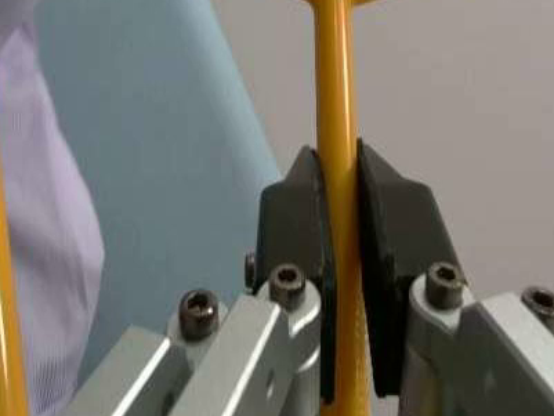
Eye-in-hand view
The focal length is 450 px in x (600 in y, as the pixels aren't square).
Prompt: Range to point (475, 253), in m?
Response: roughly 0.672 m

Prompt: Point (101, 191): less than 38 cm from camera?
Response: no

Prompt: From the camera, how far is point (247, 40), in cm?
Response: roughly 66.5 cm

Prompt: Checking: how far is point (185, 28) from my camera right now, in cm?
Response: roughly 63.0 cm

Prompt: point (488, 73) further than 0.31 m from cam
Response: yes

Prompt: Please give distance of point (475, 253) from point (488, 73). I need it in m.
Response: roughly 0.208 m

